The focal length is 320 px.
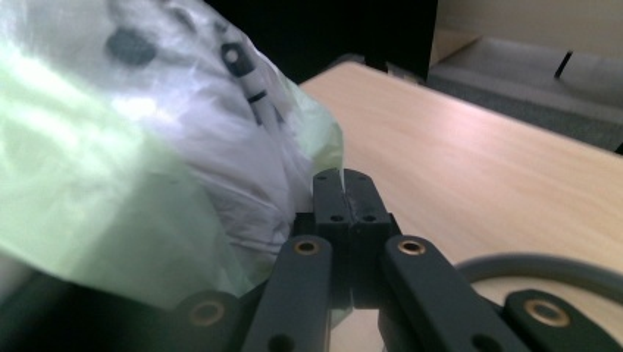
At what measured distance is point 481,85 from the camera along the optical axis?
1.652 meters

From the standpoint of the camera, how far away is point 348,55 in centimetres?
183.7

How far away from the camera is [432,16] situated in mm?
1308

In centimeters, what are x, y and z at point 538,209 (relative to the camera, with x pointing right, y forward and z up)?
(23.8, 33.1, -3.6)

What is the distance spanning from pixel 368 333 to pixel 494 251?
0.146 metres

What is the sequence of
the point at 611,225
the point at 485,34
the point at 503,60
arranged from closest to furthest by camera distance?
1. the point at 611,225
2. the point at 485,34
3. the point at 503,60

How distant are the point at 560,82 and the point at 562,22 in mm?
402

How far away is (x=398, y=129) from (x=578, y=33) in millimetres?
1245

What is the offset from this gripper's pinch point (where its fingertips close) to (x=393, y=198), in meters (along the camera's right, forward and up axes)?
(0.090, 0.271, -0.022)

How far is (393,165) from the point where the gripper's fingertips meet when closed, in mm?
329

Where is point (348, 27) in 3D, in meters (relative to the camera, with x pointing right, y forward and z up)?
(0.204, 1.699, 0.791)

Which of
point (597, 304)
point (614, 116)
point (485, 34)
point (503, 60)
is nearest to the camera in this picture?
point (597, 304)

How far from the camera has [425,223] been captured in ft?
1.142

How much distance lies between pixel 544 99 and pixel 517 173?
142.5cm

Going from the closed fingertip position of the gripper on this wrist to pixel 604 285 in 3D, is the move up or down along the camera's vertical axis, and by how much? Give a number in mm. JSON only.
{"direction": "down", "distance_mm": 82}

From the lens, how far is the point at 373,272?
0.080 metres

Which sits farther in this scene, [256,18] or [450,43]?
[450,43]

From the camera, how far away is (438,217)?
0.350 m

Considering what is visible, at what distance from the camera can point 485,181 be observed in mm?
372

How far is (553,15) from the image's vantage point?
48.80 inches

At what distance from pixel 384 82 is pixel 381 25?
1.142m

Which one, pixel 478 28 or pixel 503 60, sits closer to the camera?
pixel 478 28

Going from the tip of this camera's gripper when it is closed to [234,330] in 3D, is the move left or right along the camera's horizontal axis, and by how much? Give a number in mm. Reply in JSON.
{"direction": "left", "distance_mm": 21}

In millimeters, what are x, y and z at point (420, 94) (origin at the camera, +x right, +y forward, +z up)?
(185, 535, 135)

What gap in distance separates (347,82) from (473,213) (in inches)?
14.46

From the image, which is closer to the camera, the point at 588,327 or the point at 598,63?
the point at 588,327

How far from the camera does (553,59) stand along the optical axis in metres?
1.681
